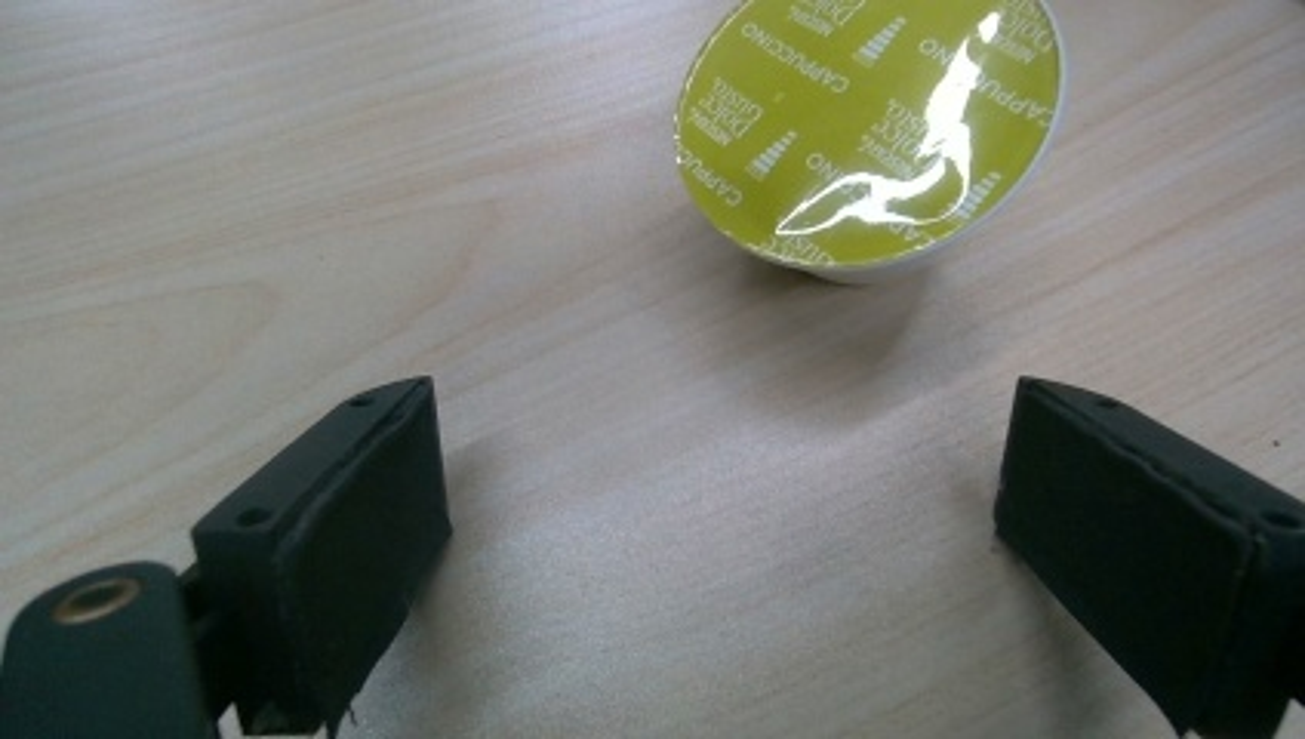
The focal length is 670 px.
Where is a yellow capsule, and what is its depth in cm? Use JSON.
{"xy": [869, 130], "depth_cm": 9.3}
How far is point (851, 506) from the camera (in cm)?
10.7
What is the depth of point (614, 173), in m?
0.14
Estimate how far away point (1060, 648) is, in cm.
9.7
